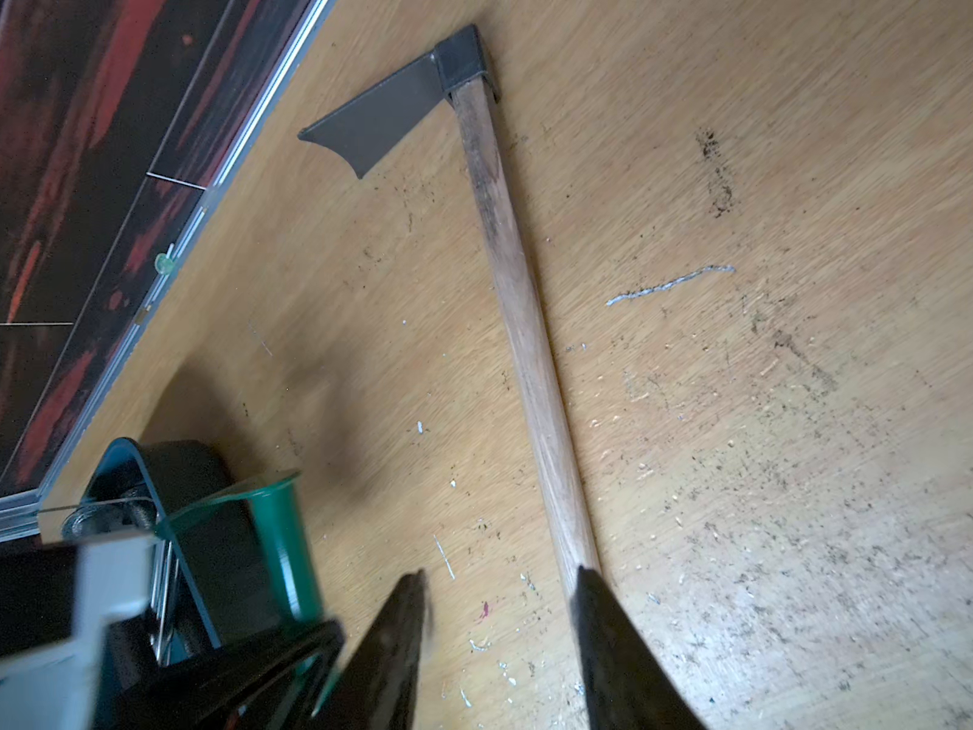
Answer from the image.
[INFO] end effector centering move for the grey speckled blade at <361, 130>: Left: 9 centimetres, up: 10 centimetres
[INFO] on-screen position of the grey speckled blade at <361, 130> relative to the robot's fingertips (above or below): Above
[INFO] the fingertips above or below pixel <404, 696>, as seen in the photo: Above
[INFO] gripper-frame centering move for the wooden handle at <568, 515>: Right: 4 centimetres, down: 9 centimetres
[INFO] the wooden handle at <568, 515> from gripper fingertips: 14 centimetres
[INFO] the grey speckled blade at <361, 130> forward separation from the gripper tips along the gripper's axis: 26 centimetres
